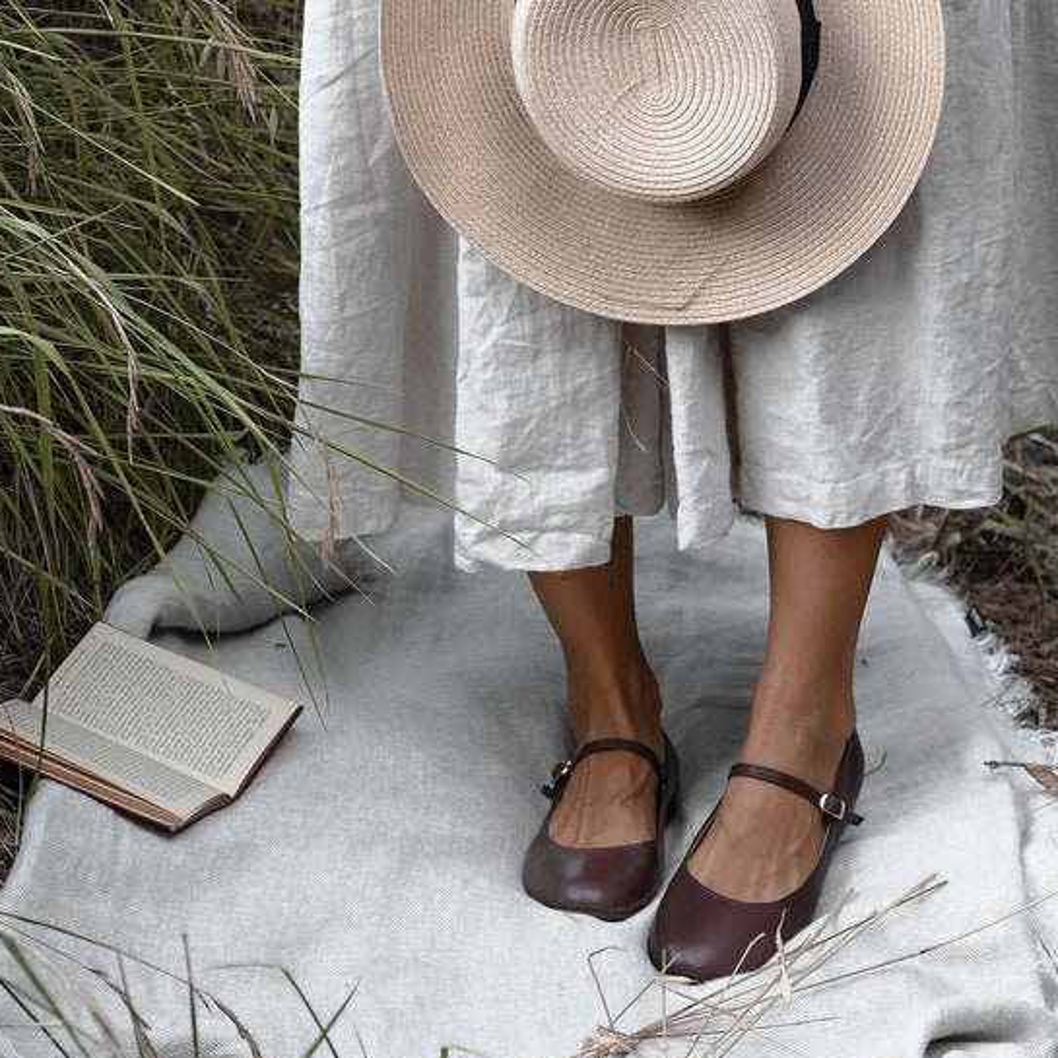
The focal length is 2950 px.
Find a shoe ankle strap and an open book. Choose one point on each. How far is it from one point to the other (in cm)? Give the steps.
Shoe ankle strap: at (802, 791), depth ~ 238.8 cm
Open book: at (140, 728), depth ~ 247.5 cm
Difference across the image ~ 54.8 cm
Depth difference = 247.5 - 238.8 = 8.7 cm
Straight-line distance = sqrt(difference across the image**2 + depth difference**2) = sqrt(54.8**2 + 8.7**2) = 55.5 cm
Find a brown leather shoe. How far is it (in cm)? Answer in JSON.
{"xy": [734, 923], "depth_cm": 233.2}
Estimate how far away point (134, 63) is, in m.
2.74
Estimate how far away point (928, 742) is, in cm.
255.0
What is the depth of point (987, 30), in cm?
220.8
